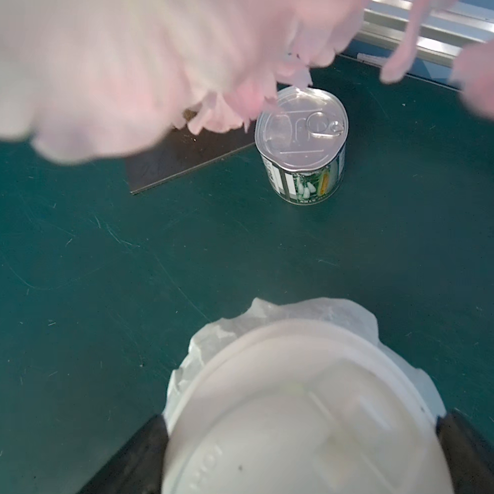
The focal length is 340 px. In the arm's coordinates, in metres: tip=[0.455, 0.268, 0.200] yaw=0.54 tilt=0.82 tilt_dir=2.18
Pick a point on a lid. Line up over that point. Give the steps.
Lid: pixel (308, 470)
Where the gripper would land: (297, 445)
Error right in the image: about 0.004 m
Error up in the image: about -0.003 m
Image right, in the arm's axes = (cos(yaw), sin(yaw)) = (cos(0.54), sin(0.54)) = (0.858, 0.514)
Image up, in the arm's axes = (-sin(yaw), cos(yaw)) = (-0.514, 0.858)
Move = error right * image right + error up * image up = 0.004 * (0.858, 0.514) + (-0.003) * (-0.514, 0.858) = (0.005, -0.001) m
Goal = tip + move = (0.455, 0.268) + (0.005, -0.001) = (0.460, 0.267) m
Length of the move = sqrt(0.005^2 + (-0.001)^2) = 0.005 m
Lined up already (within 0.02 m)? 0.005 < 0.02, so yes
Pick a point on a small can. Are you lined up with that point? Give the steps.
Small can: pixel (301, 132)
Where the gripper would land: (297, 445)
Error right in the image: about -0.007 m
Error up in the image: about 0.199 m
Image right, in the arm's axes = (cos(yaw), sin(yaw)) = (cos(0.54), sin(0.54)) = (0.858, 0.514)
Image up, in the arm's axes = (-sin(yaw), cos(yaw)) = (-0.514, 0.858)
Move = error right * image right + error up * image up = -0.007 * (0.858, 0.514) + 0.199 * (-0.514, 0.858) = (-0.108, 0.167) m
Goal = tip + move = (0.455, 0.268) + (-0.108, 0.167) = (0.347, 0.435) m
Length of the move = sqrt((-0.108)^2 + 0.167^2) = 0.199 m
Lined up (within 0.02 m)? 0.199 >= 0.02, so no
